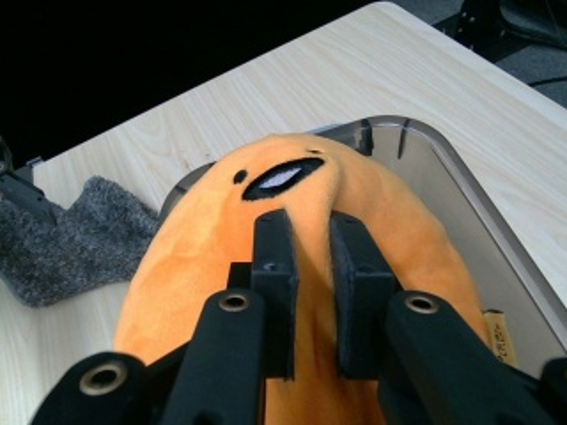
In camera coordinates, pixel (470,20) has a depth of 137 cm.
The depth of pixel (275,328) is 7 cm.
For pixel (29,252) versus pixel (229,296), closer to the camera is pixel (229,296).
Depth comparison of pixel (396,328) and pixel (98,326): the farther is pixel (98,326).
